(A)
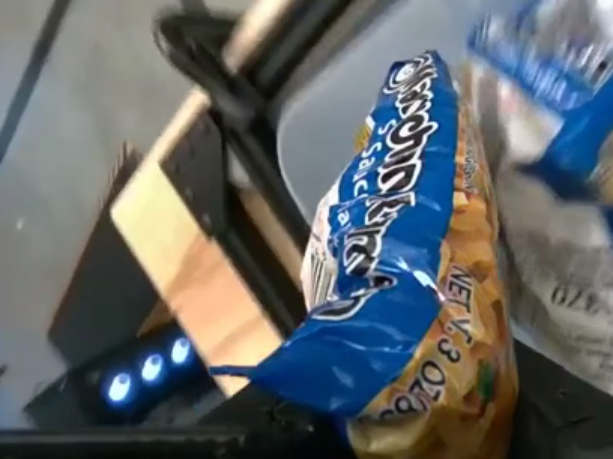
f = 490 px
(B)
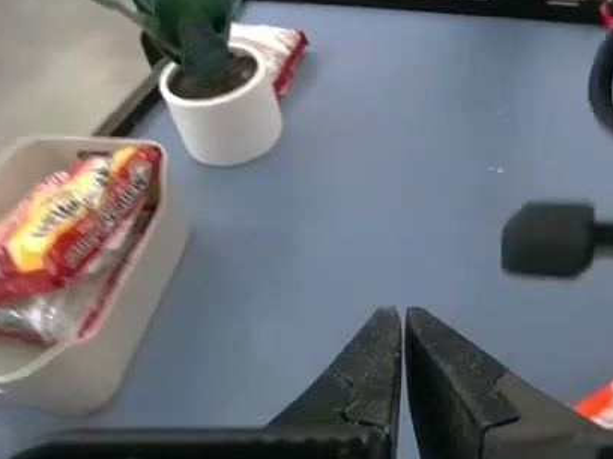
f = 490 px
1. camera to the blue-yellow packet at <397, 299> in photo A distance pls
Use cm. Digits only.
7.2
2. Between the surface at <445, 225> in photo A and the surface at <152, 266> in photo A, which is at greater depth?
surface at <152, 266> in photo A
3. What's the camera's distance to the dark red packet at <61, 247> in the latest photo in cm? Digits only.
32.5
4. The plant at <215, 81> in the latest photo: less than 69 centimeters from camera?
Yes.
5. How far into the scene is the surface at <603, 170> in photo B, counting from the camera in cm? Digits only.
39.7
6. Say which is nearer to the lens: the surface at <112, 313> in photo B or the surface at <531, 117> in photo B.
surface at <112, 313> in photo B
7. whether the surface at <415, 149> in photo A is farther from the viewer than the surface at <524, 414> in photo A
Yes.
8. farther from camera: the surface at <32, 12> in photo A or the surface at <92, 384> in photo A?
surface at <32, 12> in photo A
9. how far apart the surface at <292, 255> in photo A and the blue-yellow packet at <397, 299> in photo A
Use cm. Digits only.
22.4
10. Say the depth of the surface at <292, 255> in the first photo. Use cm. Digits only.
29.5
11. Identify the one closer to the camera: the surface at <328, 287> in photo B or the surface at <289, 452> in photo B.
surface at <289, 452> in photo B
